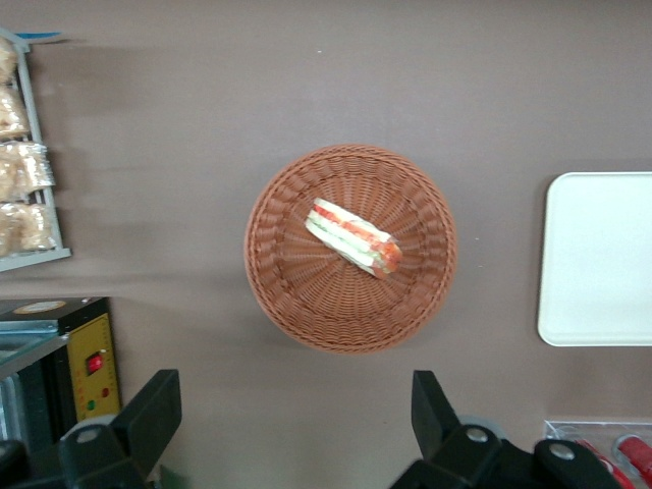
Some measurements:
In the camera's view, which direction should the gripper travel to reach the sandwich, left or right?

right

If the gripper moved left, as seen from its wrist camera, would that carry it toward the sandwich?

no

